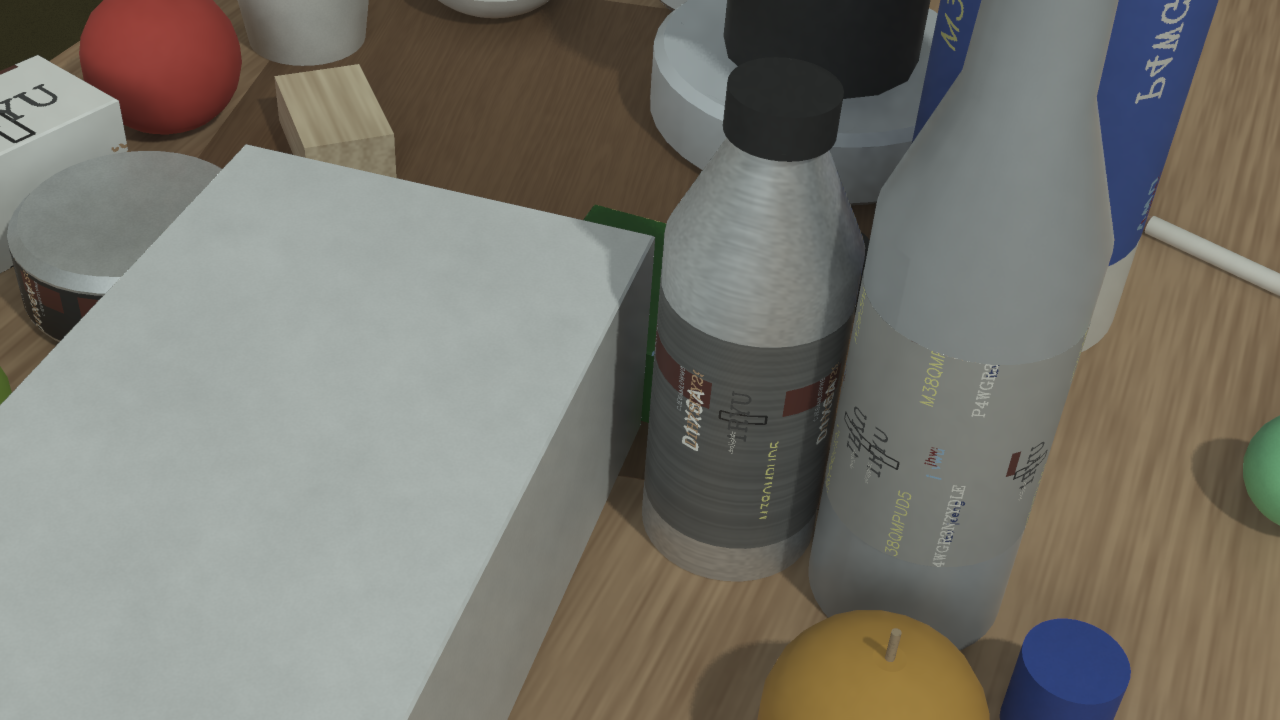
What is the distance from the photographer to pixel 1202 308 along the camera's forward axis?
0.600 meters

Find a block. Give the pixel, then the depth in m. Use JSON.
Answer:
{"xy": [336, 119], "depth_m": 0.627}

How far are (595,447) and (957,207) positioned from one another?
5.71 inches

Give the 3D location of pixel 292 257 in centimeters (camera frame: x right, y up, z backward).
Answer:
(-10.3, 3.0, -45.9)

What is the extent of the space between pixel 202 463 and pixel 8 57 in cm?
220.1

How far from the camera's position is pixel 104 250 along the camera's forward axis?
0.531 m

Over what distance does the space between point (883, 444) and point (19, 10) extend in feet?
7.817

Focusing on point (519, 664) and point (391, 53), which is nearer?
point (519, 664)

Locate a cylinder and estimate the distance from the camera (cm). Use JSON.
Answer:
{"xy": [1067, 674], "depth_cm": 42.2}

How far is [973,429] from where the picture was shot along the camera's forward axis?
1.315 ft

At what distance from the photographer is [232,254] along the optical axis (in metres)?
0.459

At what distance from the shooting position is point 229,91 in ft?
2.095

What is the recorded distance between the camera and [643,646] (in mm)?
459

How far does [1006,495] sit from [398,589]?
0.167 m

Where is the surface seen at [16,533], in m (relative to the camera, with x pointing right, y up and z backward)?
(-0.149, -0.042, -0.371)

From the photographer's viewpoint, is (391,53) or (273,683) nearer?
(273,683)

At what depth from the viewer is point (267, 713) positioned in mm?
336

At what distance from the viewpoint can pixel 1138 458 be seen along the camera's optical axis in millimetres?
533

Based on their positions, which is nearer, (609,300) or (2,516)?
(2,516)
